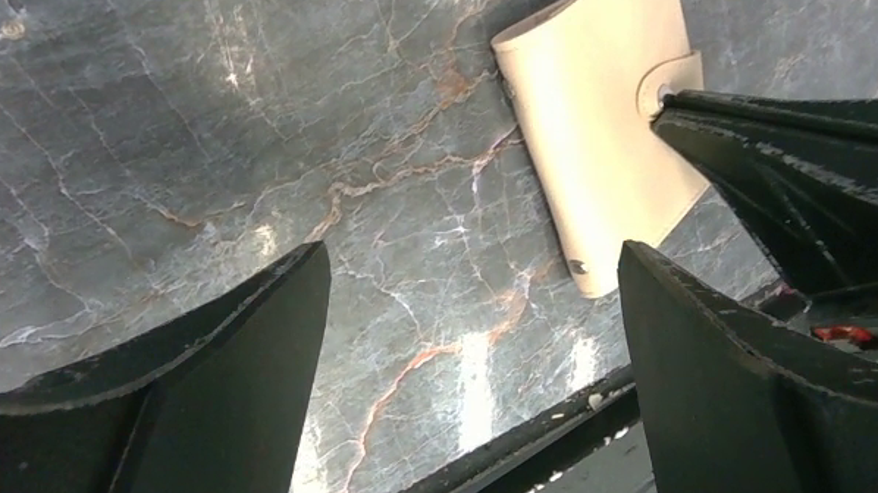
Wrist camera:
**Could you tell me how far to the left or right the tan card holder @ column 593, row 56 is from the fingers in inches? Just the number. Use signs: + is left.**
-1.5

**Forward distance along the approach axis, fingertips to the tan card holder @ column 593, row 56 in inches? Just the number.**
3.1

